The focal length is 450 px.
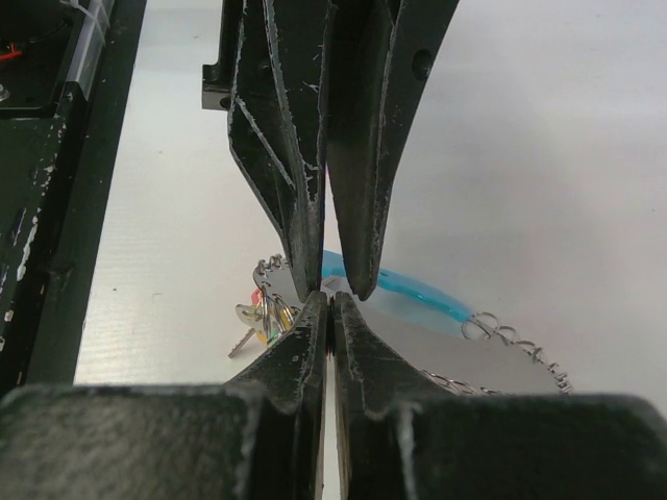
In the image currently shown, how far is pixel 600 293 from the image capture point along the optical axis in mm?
303

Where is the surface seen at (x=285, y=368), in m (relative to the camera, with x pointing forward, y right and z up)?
(0.085, -0.009, -0.022)

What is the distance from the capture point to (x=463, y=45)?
44.2 centimetres

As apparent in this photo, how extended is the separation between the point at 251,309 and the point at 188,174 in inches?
4.72

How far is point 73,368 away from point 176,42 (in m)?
0.296

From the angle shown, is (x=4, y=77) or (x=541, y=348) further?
(x=4, y=77)

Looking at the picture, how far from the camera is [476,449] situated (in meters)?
0.031

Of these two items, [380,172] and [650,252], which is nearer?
[380,172]

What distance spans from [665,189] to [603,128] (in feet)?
0.242

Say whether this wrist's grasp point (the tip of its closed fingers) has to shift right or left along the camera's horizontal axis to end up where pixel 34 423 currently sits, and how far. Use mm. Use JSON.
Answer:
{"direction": "left", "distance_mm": 21}

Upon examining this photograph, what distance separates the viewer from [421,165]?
351 mm

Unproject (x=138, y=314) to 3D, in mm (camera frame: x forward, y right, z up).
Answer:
(268, -117, -38)

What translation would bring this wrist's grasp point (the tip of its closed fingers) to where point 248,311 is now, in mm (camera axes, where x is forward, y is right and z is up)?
(123, -51, -20)

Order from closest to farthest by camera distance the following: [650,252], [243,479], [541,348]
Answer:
[243,479], [541,348], [650,252]

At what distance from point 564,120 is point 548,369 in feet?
0.780

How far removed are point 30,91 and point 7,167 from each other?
0.073 m

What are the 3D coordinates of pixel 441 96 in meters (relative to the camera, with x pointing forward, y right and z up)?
(0.398, 0.096, 0.137)

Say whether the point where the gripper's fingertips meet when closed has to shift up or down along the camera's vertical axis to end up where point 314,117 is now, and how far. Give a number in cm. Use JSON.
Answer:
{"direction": "up", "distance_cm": 5.9}

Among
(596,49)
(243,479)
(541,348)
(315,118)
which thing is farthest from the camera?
(596,49)

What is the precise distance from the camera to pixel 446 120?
381 millimetres

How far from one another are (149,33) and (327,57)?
34.9cm

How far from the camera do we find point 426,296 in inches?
11.34

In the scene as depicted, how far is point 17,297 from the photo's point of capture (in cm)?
26.4

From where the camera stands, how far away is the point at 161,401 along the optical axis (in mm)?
33

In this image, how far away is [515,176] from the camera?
35.4 cm

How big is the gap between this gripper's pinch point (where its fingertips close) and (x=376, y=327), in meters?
0.133

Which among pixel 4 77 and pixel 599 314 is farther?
pixel 4 77
